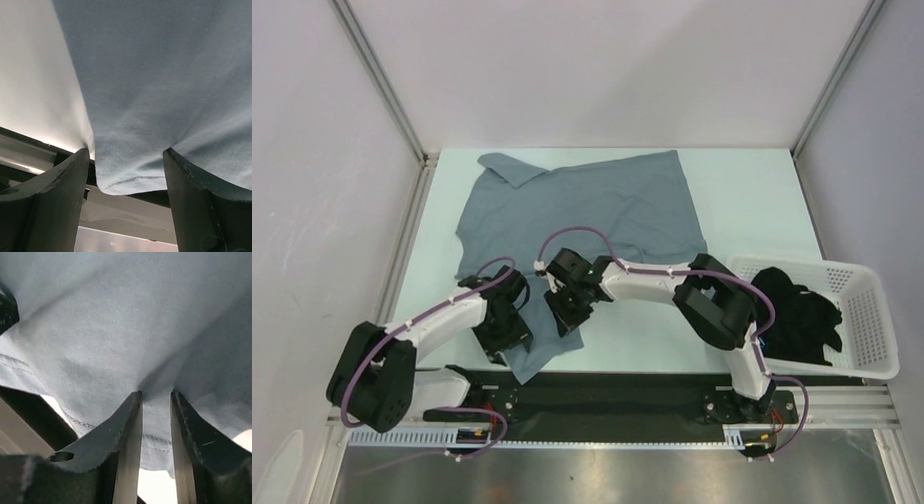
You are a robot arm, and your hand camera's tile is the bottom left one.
The 3D distance between the point at column 201, row 340 and the point at column 154, row 325 comes to 0.021 m.
The depth of the point at column 154, row 325 is 0.130 m.
Comparing how far the point at column 196, row 359 and the point at column 103, row 415 are from the camera, the farther is the point at column 103, row 415.
The camera is separated from the point at column 126, row 332 by 0.138 m.
The distance separating the point at column 103, row 415 and the point at column 126, row 332 is roughly 0.058 m.
A string stretched from the point at column 227, row 397 to the point at column 196, row 359 would measure 0.022 m.
From the viewpoint of this photo, the point at column 227, row 397 is 0.129 m away.
